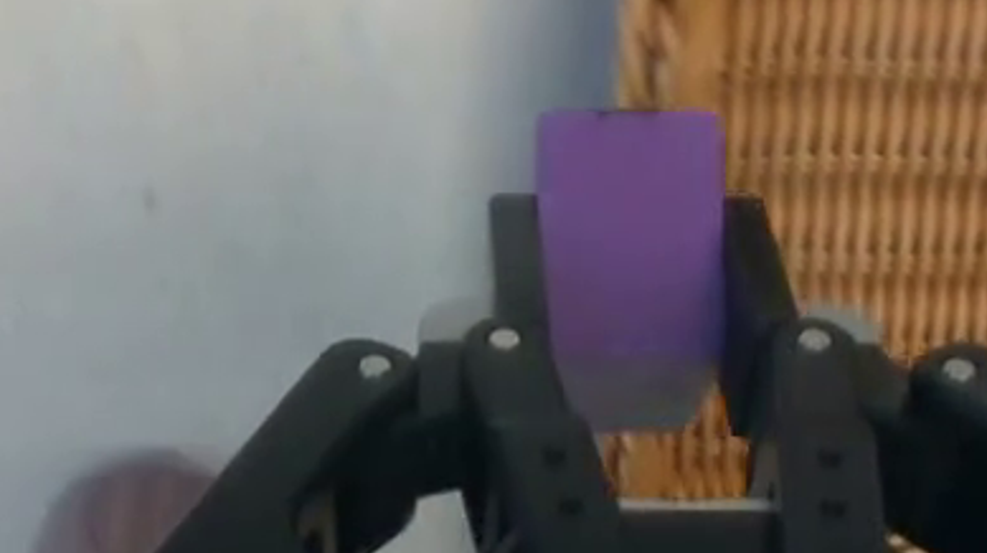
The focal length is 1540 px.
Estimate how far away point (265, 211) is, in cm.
41.1
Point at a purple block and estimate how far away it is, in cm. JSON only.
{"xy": [630, 183], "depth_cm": 21.7}
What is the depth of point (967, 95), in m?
0.38
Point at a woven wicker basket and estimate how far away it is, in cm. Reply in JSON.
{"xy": [950, 64], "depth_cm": 37.6}
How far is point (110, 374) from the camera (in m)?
0.44
